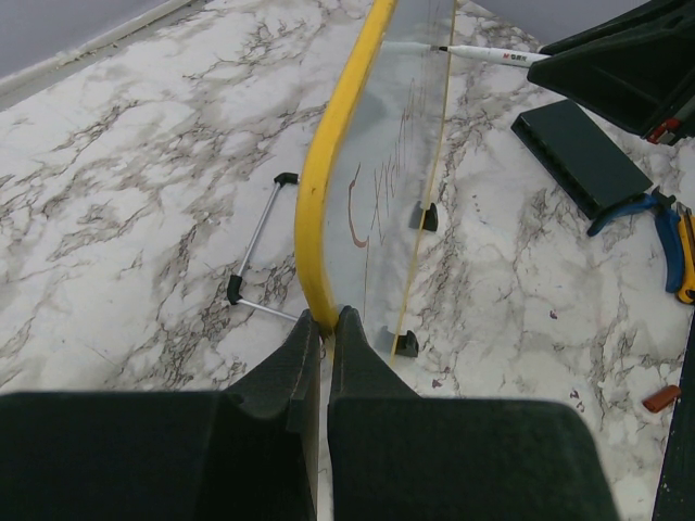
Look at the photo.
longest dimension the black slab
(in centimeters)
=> About 16.1 centimeters
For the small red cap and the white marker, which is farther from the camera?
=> The small red cap
